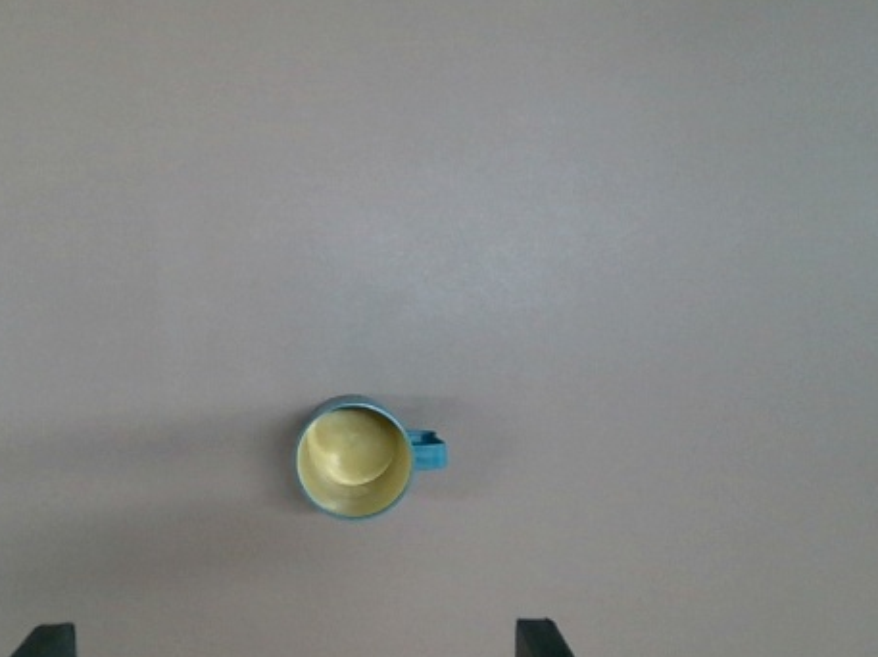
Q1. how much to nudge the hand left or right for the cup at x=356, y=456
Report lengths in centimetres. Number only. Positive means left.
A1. -2.2

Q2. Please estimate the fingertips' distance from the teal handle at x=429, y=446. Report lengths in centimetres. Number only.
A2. 38.0

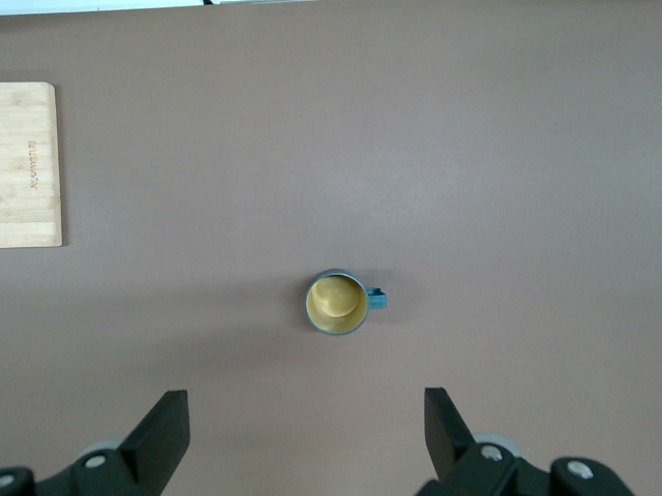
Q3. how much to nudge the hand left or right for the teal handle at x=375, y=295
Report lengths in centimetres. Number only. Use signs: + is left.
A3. -7.4

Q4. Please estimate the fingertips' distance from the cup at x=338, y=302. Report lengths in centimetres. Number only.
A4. 43.1

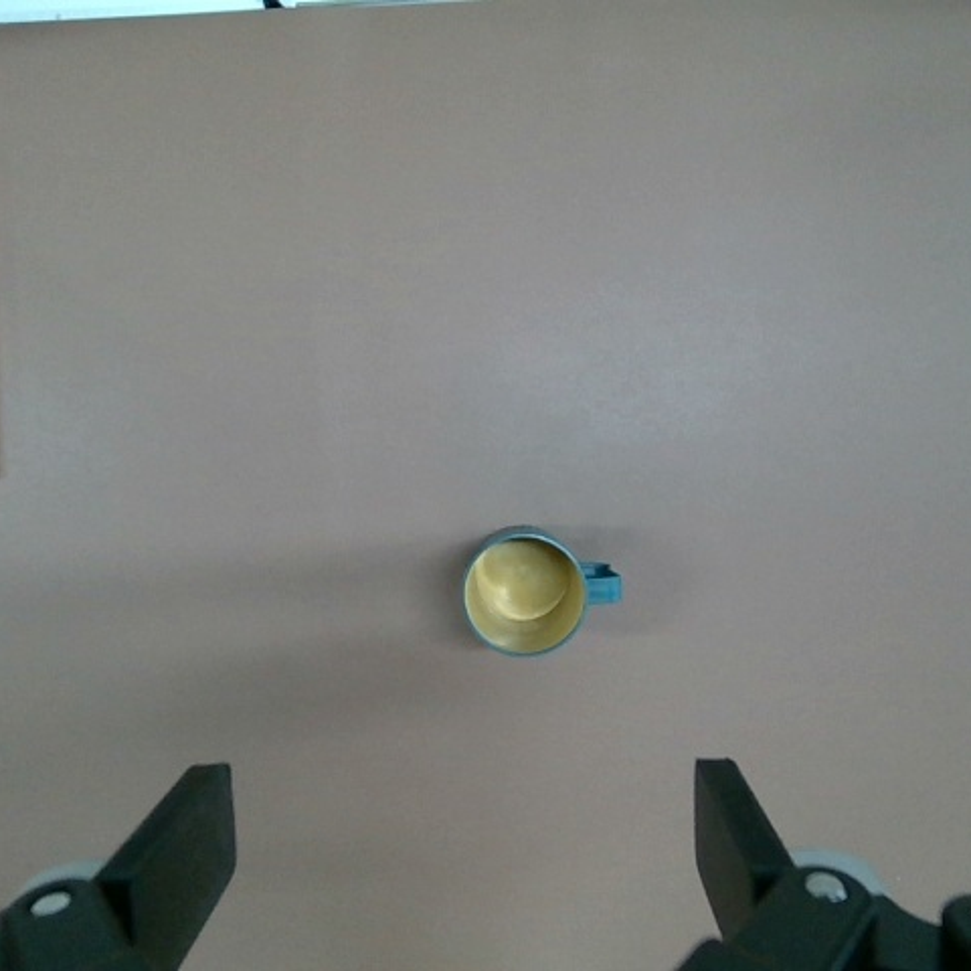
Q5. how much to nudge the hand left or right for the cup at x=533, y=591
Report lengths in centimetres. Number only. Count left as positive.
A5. -2.7

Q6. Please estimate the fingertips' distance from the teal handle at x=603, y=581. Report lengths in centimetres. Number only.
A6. 38.2

